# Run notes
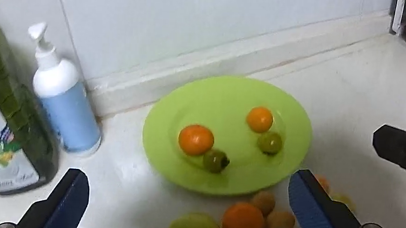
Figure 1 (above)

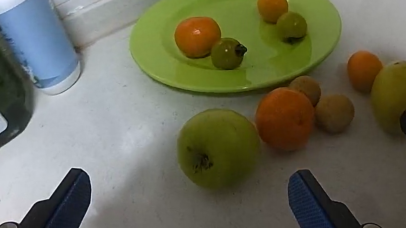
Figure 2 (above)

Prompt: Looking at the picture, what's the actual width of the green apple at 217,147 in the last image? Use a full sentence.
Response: A grasp on the green apple at 217,147 in the last image requires a jaw opening of about 4.9 cm.

